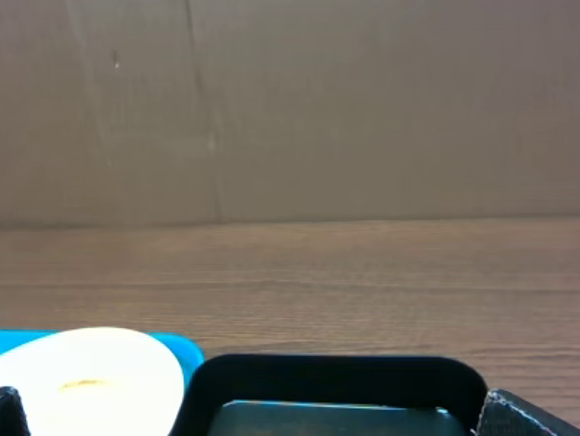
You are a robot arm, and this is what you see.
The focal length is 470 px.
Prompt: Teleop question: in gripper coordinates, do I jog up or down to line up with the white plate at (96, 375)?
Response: Down

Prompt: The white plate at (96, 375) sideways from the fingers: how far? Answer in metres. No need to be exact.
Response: Left by 0.13 m

